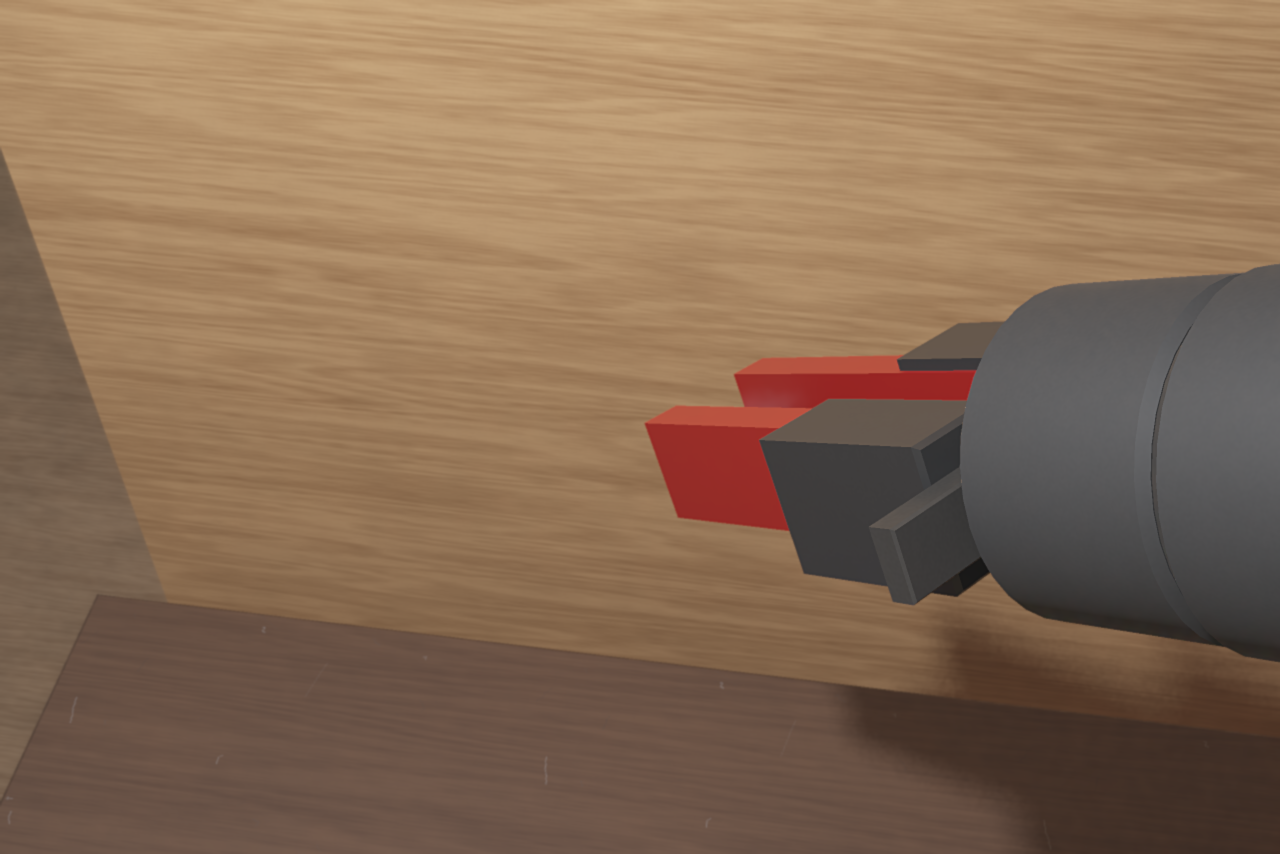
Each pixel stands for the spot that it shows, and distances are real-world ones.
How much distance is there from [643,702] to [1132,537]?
35.8cm

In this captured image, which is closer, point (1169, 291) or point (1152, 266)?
point (1169, 291)

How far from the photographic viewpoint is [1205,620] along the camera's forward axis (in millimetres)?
235

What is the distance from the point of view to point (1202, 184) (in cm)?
46.6

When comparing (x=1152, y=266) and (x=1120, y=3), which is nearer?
(x=1120, y=3)

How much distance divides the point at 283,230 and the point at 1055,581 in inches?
13.70

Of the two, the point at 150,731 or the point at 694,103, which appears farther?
the point at 150,731

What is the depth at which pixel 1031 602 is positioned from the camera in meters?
0.27

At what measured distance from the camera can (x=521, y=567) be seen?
65.4 centimetres

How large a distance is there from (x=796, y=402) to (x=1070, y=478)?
4.49 inches

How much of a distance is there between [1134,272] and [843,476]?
0.810 feet

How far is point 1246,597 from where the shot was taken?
0.23 m

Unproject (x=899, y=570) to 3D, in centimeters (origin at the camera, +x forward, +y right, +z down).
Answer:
(26.0, 4.3, 2.4)

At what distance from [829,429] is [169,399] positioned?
0.38 metres

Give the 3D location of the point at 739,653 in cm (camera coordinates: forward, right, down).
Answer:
(67.8, 4.3, 9.8)

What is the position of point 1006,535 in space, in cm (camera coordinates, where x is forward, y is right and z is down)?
(25.9, 6.1, 1.8)

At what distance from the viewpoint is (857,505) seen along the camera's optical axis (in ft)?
0.94

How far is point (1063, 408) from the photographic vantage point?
0.25 m

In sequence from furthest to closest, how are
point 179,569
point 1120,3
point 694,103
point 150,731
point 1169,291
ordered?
point 179,569, point 150,731, point 694,103, point 1120,3, point 1169,291

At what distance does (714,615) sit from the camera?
2.166 feet

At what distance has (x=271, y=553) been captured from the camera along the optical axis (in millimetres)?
672

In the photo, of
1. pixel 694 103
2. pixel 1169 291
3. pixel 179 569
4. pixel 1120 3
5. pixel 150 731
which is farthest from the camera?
pixel 179 569

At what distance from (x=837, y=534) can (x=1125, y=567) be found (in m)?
0.07
